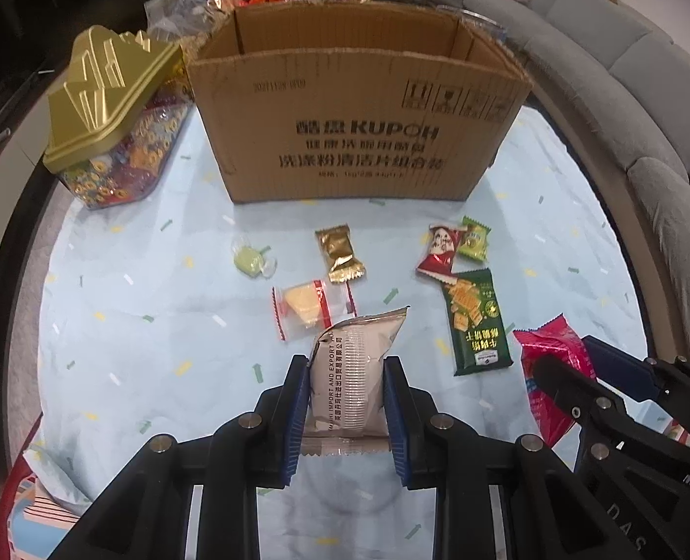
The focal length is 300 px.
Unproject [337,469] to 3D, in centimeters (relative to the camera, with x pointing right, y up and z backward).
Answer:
(-0.6, -13.5, -18.5)

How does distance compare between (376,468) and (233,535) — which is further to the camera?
(376,468)

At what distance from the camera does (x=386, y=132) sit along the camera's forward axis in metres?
0.200

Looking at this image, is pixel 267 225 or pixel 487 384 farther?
pixel 267 225

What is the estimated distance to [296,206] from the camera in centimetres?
27.1

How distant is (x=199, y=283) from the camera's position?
23.6cm

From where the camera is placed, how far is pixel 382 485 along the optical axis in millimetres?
181

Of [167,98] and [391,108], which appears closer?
[391,108]

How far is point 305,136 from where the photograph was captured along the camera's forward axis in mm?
200

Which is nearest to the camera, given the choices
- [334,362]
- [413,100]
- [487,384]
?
[334,362]

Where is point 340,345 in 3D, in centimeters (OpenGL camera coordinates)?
(-0.2, -2.4, -10.8)

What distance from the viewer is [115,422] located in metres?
0.181

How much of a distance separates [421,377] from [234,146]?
223 mm

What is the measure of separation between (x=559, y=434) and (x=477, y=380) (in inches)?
4.35

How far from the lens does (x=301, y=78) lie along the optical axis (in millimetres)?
153

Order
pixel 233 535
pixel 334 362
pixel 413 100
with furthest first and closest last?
pixel 413 100 → pixel 334 362 → pixel 233 535

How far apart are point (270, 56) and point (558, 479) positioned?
0.220m

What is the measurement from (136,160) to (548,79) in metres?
1.300

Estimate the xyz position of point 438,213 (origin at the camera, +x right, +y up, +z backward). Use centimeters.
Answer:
(9.0, 6.4, -27.7)

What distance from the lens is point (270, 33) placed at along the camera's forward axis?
0.723 feet

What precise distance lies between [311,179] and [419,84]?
122 mm

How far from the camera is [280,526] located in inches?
6.39

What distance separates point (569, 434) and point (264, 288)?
1.001ft
